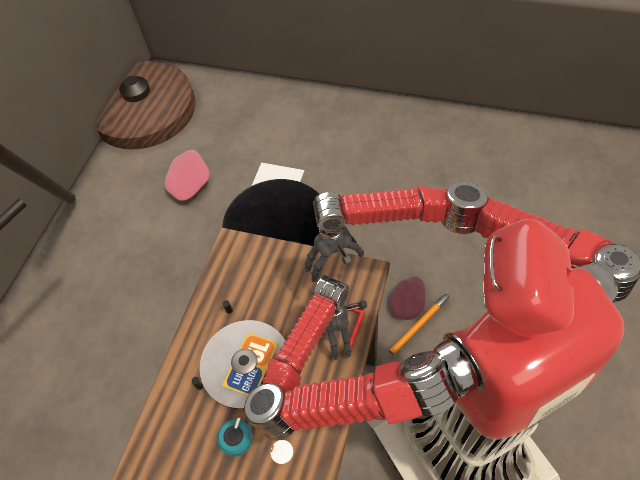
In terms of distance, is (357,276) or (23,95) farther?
(23,95)

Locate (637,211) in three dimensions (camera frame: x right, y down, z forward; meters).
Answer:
(1.507, -0.135, 2.729)

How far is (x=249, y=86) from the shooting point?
336.5 centimetres

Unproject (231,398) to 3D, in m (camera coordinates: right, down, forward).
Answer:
(-0.244, 0.437, 1.586)

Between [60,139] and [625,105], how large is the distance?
283.1 centimetres

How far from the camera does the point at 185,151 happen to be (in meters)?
3.13

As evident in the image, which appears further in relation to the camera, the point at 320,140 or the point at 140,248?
the point at 320,140

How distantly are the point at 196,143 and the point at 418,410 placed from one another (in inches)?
93.41

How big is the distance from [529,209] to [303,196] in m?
1.12

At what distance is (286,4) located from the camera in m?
2.93

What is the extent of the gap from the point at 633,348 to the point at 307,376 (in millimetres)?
1540

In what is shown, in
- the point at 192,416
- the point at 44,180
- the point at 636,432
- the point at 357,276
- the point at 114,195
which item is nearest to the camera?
the point at 192,416

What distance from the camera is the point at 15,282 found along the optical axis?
2768 millimetres

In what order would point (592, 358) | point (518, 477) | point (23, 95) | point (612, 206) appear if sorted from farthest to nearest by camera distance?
point (612, 206) → point (23, 95) → point (518, 477) → point (592, 358)

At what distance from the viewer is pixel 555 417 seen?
2.26 metres

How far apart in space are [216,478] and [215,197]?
1707 millimetres

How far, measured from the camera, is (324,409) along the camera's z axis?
118.3 cm

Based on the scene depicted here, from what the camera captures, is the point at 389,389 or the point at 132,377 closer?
the point at 389,389

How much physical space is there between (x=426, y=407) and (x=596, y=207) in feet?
6.70

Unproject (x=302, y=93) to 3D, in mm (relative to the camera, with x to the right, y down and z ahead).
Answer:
(-101, -842, 3304)

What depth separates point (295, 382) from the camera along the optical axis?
131.4 centimetres

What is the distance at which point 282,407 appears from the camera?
1.23m

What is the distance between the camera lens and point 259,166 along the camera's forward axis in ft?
9.97
